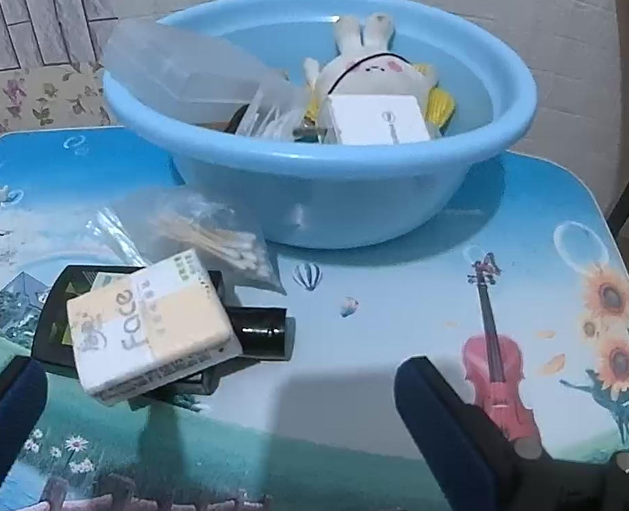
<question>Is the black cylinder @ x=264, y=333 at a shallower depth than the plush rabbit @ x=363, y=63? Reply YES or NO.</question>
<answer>YES</answer>
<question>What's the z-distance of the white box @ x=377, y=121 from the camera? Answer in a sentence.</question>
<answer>Measured from the camera, the white box @ x=377, y=121 is 17.4 cm away.</answer>
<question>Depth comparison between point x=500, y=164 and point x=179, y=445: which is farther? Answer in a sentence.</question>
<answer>Measured from the camera, the farther of point x=500, y=164 and point x=179, y=445 is point x=500, y=164.</answer>
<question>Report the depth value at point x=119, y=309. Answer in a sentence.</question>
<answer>The distance between the lens and point x=119, y=309 is 15.3 cm.</answer>
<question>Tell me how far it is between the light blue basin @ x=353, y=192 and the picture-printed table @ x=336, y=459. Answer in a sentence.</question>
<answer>distance from the light blue basin @ x=353, y=192 to the picture-printed table @ x=336, y=459 is roughly 11.4 cm</answer>
